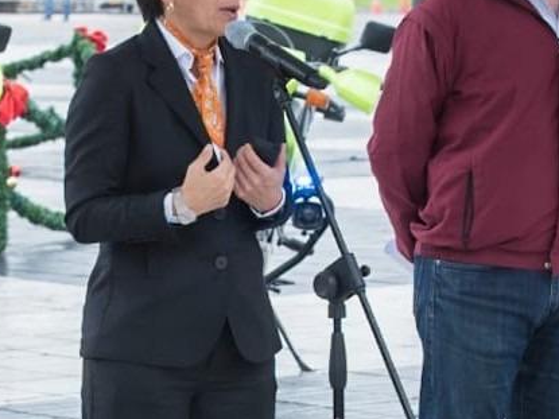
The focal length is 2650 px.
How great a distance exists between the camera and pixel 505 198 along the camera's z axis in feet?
18.0

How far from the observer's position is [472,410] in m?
5.54

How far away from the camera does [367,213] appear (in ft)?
51.3

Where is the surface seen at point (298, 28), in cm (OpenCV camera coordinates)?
(7, -68, 1000)

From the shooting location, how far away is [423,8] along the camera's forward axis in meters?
5.58

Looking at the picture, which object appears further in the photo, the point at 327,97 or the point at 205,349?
the point at 327,97

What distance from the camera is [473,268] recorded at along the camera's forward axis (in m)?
5.54

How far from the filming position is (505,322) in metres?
5.52

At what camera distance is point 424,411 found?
562cm

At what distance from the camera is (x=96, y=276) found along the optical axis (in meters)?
5.01

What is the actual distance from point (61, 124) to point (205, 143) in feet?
34.5

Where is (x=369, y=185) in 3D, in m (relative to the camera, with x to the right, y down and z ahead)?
(0.59, -0.16, 17.45)

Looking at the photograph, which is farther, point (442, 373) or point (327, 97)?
point (327, 97)

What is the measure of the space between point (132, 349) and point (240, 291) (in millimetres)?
227

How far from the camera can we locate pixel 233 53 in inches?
198

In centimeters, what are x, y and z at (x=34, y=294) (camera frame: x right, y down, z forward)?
(-113, 39, 1232)

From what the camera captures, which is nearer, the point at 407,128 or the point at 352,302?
the point at 407,128

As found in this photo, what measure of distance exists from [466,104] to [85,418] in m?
1.12

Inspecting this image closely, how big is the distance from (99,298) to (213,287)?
226 mm

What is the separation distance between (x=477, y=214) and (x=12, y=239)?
932 cm

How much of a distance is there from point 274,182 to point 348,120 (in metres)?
19.7
